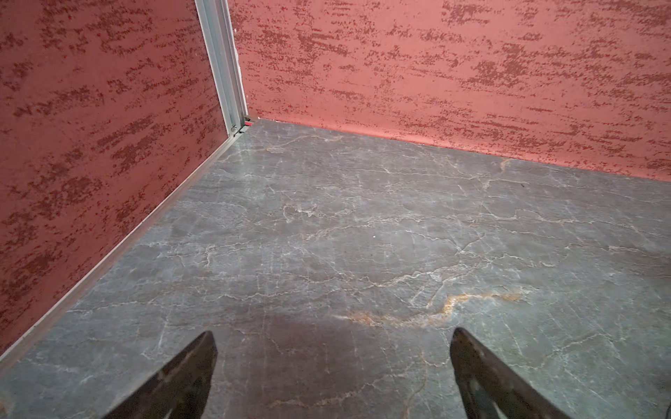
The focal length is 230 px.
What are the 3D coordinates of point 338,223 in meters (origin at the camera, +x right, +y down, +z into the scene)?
(0.006, 0.017, 0.267)

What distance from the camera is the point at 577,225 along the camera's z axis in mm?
285

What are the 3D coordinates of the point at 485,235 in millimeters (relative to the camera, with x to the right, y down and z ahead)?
(172, 29, 266)

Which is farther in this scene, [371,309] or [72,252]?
[72,252]

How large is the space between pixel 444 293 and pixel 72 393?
0.279 metres

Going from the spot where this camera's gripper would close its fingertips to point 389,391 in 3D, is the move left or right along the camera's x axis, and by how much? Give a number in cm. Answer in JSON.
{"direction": "right", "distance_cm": 4.0}

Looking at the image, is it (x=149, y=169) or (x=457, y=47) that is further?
(x=457, y=47)

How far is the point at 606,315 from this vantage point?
0.682 ft

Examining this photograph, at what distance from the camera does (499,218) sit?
28.6 centimetres

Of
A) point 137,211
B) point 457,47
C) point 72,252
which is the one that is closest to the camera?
point 72,252

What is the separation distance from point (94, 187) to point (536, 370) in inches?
17.22

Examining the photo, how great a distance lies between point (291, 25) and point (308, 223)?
0.299 meters

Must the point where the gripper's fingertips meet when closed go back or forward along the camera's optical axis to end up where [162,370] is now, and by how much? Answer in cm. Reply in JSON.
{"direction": "back", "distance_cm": 2.2}

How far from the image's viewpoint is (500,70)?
34.3cm

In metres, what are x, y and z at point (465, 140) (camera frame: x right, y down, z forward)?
(0.235, -0.111, 0.419)

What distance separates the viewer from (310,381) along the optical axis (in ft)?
0.536

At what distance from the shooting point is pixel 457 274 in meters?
0.229

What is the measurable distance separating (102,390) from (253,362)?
9.5 centimetres

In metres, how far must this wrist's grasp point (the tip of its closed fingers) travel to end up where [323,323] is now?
0.104

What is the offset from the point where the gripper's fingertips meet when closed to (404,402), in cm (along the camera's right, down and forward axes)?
(4.9, 7.1, 6.4)

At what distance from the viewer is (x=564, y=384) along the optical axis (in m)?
0.170

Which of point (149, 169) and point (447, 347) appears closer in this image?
point (447, 347)

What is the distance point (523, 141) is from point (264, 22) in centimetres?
46.3

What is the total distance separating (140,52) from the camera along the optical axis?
279 mm

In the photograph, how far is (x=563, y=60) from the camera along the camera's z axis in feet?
1.054

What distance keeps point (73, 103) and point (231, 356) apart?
266mm

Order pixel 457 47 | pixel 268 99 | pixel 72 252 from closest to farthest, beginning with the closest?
1. pixel 72 252
2. pixel 457 47
3. pixel 268 99
